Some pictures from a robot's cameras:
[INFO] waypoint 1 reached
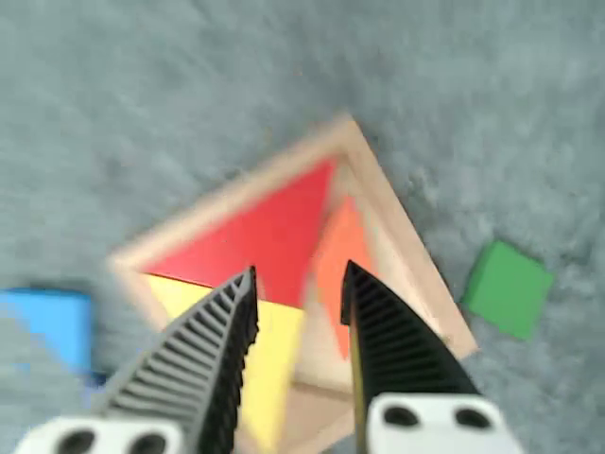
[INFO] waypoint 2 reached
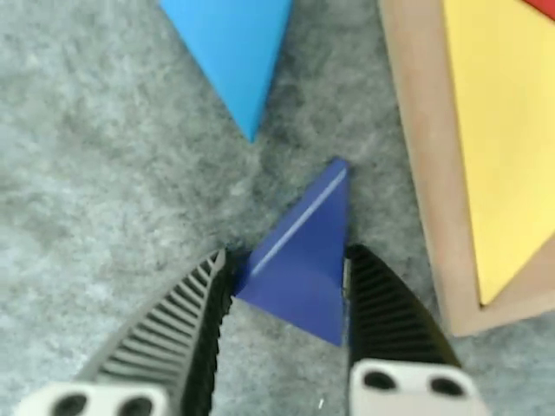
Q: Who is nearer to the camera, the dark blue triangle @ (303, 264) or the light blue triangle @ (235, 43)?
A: the light blue triangle
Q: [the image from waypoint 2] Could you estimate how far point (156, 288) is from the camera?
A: approx. 11.9 cm
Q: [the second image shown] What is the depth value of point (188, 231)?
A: approx. 10.9 cm
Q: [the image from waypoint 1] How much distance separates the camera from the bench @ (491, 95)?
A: approx. 19.9 cm
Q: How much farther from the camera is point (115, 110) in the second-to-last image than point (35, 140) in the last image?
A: 8.4 cm
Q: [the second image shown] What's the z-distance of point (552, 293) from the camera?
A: approx. 11.7 cm
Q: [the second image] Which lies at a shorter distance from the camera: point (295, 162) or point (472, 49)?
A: point (472, 49)
